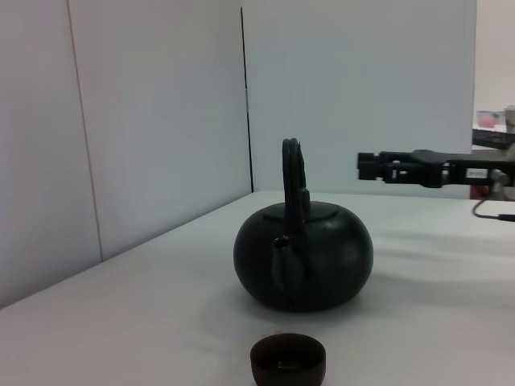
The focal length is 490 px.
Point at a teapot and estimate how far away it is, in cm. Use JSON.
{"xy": [304, 251], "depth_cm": 42.1}
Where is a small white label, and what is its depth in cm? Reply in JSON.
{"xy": [472, 173], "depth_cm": 46.5}
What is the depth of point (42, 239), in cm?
57.5
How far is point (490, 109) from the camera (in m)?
2.33
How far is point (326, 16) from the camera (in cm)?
87.3
